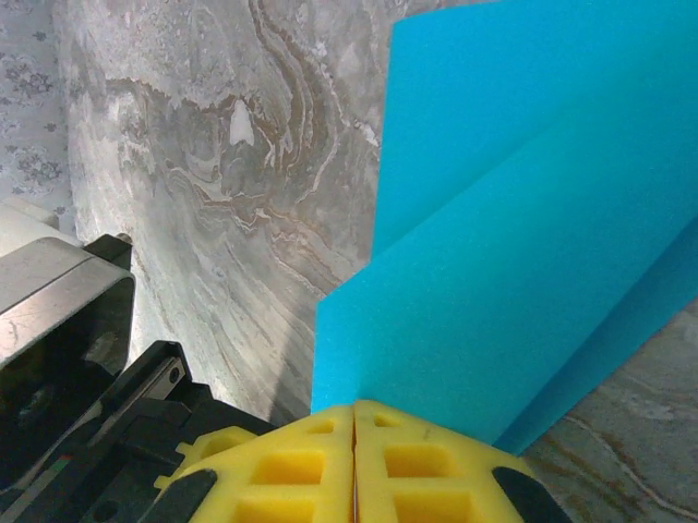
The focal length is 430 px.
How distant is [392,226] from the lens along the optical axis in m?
0.103

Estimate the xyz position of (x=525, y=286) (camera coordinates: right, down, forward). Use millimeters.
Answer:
(28, 4, 68)

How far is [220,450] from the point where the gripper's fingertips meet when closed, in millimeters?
58

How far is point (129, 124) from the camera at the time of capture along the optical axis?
0.994 ft

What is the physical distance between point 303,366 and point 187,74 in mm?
154

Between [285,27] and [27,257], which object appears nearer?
[27,257]

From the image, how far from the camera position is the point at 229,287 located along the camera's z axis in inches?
7.75

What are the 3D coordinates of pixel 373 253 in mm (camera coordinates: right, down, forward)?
(6, -2, 114)

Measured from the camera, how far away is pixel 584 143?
0.206 feet

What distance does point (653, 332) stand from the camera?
0.218ft

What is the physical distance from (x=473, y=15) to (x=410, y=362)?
0.067 meters

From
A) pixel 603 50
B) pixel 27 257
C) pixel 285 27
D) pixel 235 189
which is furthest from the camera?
pixel 235 189

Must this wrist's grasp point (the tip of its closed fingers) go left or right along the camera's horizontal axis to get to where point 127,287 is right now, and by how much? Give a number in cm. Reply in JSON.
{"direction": "left", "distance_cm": 5.6}

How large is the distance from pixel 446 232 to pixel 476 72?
31 mm

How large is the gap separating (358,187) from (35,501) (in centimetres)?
11.9

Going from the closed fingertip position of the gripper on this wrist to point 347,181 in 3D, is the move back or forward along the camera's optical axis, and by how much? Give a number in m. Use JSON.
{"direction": "forward", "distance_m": 0.029}

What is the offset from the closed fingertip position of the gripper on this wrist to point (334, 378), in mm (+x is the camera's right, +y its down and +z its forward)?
(-5, -10, 1)

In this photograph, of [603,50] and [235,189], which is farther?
[235,189]

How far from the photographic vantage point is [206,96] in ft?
0.629

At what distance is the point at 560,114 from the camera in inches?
2.61

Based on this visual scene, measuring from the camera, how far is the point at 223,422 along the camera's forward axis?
0.137 metres

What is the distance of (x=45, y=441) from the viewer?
105 millimetres

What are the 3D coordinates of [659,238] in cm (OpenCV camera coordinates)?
(4.2, -0.3, 5.8)

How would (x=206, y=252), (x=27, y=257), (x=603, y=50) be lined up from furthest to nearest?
1. (x=206, y=252)
2. (x=27, y=257)
3. (x=603, y=50)

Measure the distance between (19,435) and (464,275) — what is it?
104 mm

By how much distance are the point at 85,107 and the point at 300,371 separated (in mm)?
416
